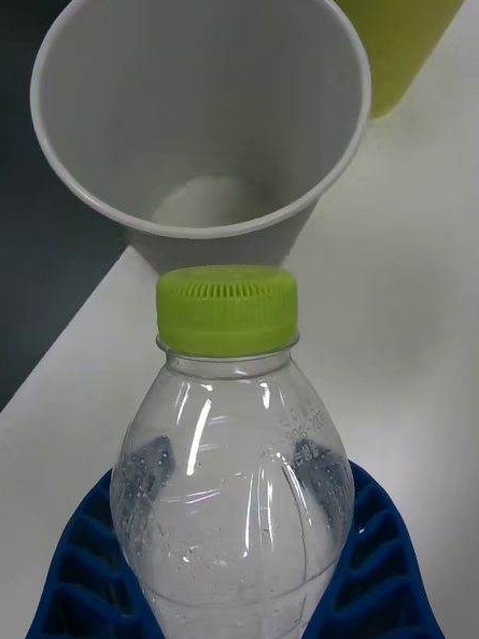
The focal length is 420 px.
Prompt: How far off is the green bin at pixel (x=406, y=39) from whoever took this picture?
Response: around 0.407 m

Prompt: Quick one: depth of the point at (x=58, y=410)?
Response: around 0.432 m

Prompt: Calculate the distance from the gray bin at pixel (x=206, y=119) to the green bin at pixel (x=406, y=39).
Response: around 0.206 m

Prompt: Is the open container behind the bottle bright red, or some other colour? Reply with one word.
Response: Grey

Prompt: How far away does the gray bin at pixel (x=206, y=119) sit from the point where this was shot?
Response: around 0.417 m

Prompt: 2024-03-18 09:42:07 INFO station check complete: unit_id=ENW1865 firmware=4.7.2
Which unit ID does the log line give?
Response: ENW1865

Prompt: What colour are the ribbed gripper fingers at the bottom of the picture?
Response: Dark blue

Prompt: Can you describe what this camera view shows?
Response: A clear plastic bottle with a bright green cap is between the two blue fingers of a gripper. Behind it, a pale grey, open-topped container stands on a white surface, with part of a yellow-green object next to it. A dark area fills the upper left side.

